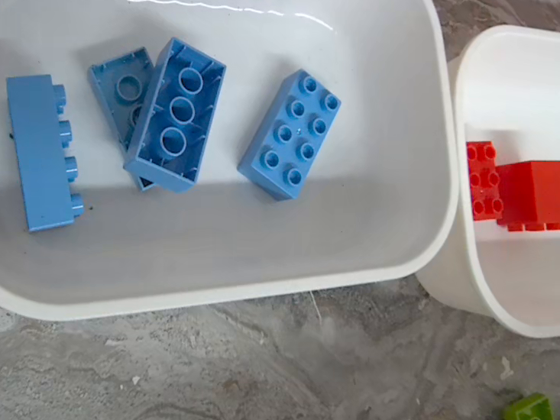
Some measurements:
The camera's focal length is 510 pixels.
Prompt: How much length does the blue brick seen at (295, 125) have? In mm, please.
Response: 64 mm

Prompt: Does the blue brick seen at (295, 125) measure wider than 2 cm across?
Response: yes

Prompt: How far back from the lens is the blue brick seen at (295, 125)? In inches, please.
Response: 11.1 in

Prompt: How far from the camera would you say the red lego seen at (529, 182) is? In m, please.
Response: 0.328 m

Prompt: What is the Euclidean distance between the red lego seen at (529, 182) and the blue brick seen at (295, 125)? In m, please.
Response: 0.166 m

